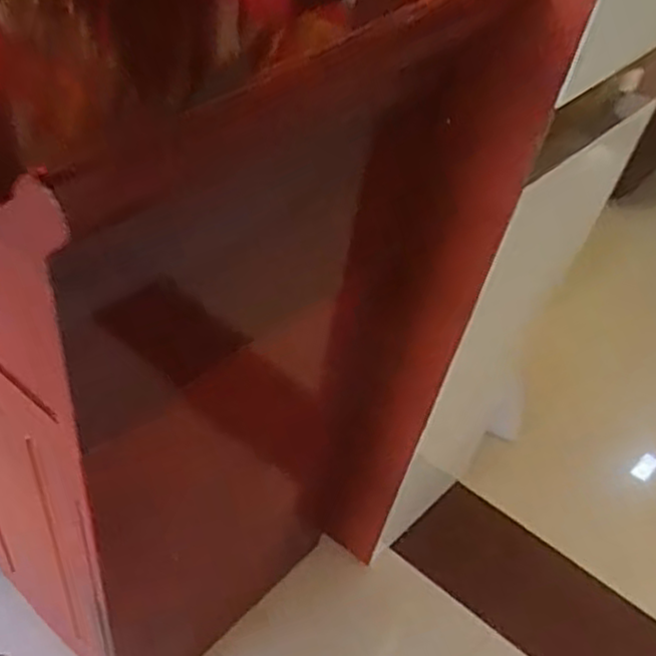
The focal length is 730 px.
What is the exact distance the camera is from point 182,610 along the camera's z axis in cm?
127.0

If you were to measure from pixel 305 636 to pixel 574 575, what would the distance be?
0.664 m

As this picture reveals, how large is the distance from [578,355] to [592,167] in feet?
4.599

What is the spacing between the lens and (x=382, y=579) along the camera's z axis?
1.530 meters

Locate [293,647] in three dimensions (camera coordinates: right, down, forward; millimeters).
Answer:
(-69, 665, 1431)

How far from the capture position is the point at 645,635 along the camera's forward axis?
5.308 ft

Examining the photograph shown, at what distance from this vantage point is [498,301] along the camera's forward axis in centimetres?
148.1

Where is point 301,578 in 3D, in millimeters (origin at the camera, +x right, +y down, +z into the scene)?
(-56, 536, 1493)

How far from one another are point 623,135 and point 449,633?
3.127 ft

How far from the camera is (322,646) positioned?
1.439 meters

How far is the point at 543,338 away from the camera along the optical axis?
2.500m

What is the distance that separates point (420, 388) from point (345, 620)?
0.558m

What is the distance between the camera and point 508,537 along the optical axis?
1754 millimetres

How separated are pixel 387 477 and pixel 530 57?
793mm

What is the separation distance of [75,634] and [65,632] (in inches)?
0.90

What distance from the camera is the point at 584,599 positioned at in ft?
5.508

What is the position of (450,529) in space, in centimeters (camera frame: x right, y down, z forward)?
(28.0, 47.8, 170.9)

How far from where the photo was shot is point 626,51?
100.7cm
